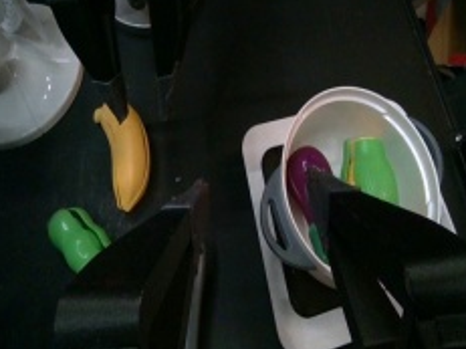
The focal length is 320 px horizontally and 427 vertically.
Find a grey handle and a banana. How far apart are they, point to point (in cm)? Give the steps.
Grey handle: at (291, 251), depth: about 21.1 cm
Banana: at (130, 140), depth: about 27.0 cm
Offset across the image: about 14.1 cm
Depth offset = 27.0 - 21.1 = 5.9 cm
Straight-line distance = sqrt(offset across the image^2 + depth offset^2) = sqrt(14.1^2 + 5.9^2) = 15.3 cm
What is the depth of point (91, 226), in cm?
24.9
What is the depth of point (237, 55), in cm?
33.9
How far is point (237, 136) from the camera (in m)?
0.308
